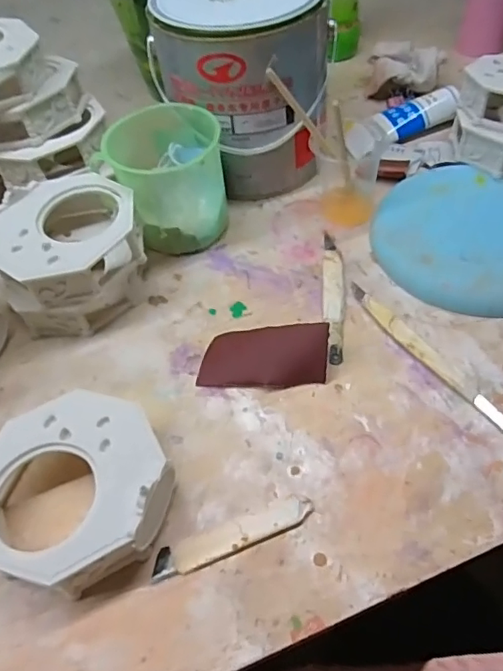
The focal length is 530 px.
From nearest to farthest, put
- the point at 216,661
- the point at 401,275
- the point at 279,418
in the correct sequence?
the point at 216,661 → the point at 279,418 → the point at 401,275

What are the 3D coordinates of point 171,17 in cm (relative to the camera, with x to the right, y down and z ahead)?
(-6.7, -26.9, 44.8)

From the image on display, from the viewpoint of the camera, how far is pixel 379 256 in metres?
0.47

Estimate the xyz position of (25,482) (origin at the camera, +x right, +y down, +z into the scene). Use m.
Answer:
(-0.156, 0.102, 0.375)

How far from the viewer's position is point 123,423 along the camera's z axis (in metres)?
0.35

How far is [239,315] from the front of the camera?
44.3 cm

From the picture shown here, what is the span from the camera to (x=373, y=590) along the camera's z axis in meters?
0.31

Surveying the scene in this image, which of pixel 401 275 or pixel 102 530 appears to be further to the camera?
pixel 401 275

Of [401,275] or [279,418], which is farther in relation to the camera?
[401,275]

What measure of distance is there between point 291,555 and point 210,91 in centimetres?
37.1

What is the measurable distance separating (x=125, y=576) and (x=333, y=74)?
0.63 meters

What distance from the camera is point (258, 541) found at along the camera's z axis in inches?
12.96

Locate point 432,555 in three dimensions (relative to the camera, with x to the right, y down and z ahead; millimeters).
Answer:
(107, 130, 315)

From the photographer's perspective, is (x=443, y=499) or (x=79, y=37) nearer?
(x=443, y=499)

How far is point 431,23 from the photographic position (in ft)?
2.48

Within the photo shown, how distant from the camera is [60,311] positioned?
422 millimetres

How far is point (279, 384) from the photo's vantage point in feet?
1.29

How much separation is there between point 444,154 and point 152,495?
0.45 m

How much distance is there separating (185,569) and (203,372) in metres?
0.14

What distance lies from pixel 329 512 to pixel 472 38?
0.64m

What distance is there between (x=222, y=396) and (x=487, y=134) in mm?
353

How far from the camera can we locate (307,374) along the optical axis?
391mm

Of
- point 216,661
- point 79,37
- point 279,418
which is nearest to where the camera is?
point 216,661
